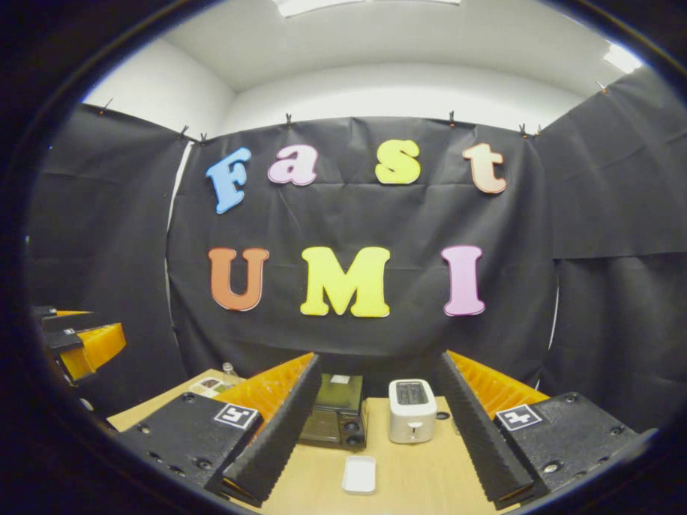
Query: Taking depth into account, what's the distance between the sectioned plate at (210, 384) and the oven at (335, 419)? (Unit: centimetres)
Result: about 64.6 centimetres
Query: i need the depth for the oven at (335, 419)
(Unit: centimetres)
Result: about 44.3 centimetres
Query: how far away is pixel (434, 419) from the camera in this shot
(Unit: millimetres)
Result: about 452 millimetres
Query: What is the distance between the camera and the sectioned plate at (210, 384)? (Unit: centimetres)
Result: about 75.6 centimetres
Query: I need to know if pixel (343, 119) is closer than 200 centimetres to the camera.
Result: yes
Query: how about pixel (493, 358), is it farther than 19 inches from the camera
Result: yes
